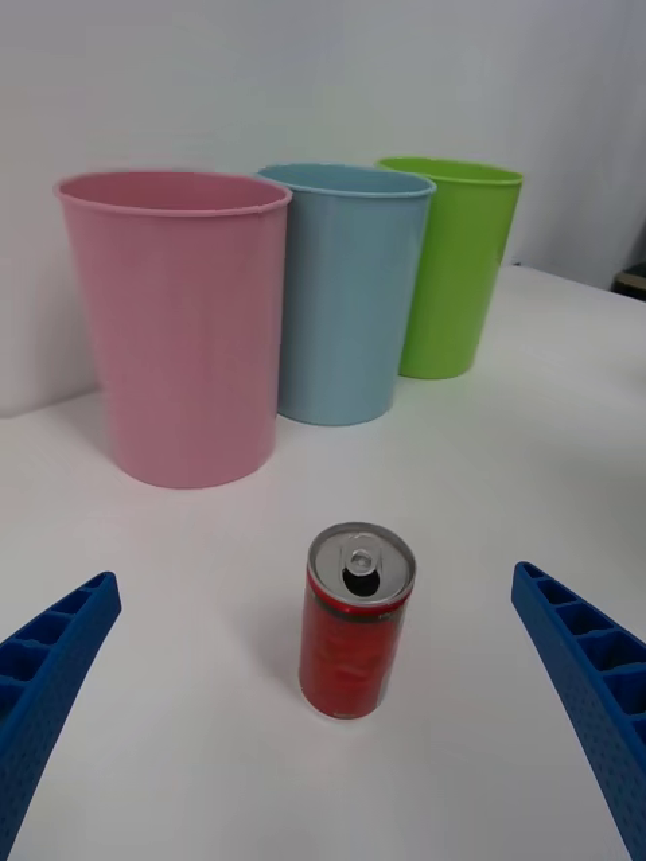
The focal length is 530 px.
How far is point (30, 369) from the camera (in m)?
0.512
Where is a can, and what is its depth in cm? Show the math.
Pixel: (353, 626)
Opposite edges: (303, 616), (401, 625)
Size in the image = sqrt((401 - 303)^2 + (625 - 616)^2) = 98 px
Physical size ≈ 4.8 cm
Depth = focal length * physical size / size in the image = 530 * 4.8 / 98 = 26.0 cm
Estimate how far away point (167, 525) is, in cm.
40.8
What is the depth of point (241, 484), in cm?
45.3
